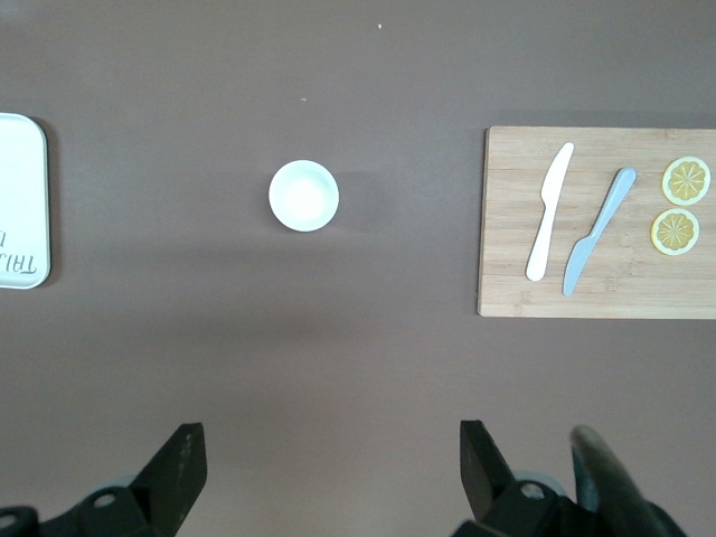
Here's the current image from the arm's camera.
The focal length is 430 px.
From this vantage point, how far off is the wooden cutting board at column 503, row 224? In inches, please. Roughly 21.2 in
Is the spot at column 682, row 399 more remote from the camera than the spot at column 185, row 511? Reply YES or NO. YES
Estimate depth: the spot at column 104, row 335. In inches, please. Roughly 22.8 in
Does the spot at column 231, row 165 fall at a range of less than 50 in from the camera? Reply YES or NO. YES
Quick one: depth of the spot at column 596, row 368? In inches, please. Roughly 22.7 in
